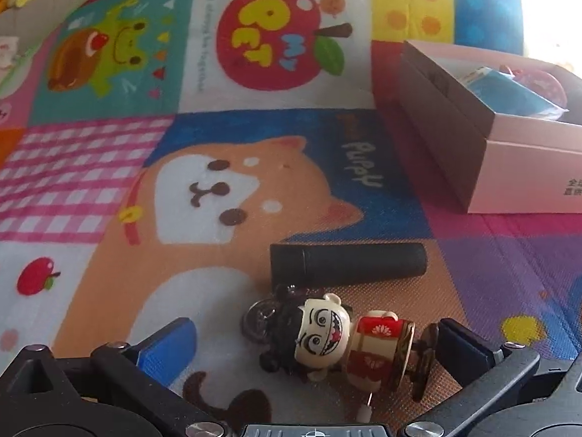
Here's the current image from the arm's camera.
> The black cylinder near (x=308, y=266): how wide?
0.7 inches
> Is the pink box nearer to the camera than the black cylinder near (x=308, y=266), or the other way round?
The black cylinder
